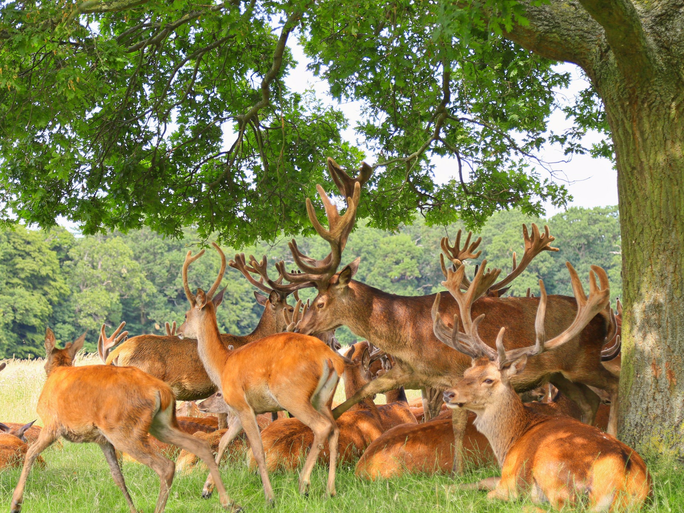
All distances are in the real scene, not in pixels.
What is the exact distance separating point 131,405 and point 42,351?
69.4 metres

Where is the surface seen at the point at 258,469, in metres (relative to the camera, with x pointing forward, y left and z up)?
(11.34, 0.66, -1.67)

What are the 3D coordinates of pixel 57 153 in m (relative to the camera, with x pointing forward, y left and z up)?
(15.48, 3.04, 1.10)

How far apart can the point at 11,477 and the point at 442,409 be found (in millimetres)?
5280

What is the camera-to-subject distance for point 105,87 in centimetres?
1477

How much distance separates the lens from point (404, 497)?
8.89 metres

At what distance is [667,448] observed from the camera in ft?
32.2

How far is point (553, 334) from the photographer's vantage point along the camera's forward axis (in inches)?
473

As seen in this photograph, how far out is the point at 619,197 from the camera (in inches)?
437

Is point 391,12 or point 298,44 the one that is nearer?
point 391,12

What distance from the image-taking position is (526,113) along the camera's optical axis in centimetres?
1995

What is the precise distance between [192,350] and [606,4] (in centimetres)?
686

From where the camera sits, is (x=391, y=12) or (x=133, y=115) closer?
(x=391, y=12)

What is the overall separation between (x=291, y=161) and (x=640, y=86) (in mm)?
10842

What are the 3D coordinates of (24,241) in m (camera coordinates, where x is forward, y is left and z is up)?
(79.28, 17.39, 0.81)

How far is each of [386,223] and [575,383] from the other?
31.9 ft

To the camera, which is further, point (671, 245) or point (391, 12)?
point (391, 12)

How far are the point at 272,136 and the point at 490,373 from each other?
12.6 m

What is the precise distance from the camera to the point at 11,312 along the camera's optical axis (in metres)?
73.9

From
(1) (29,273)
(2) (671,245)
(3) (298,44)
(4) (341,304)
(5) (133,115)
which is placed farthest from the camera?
(1) (29,273)

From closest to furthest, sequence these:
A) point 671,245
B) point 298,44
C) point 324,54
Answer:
point 671,245 < point 324,54 < point 298,44

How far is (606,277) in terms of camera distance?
10545 millimetres

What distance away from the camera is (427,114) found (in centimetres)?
1827
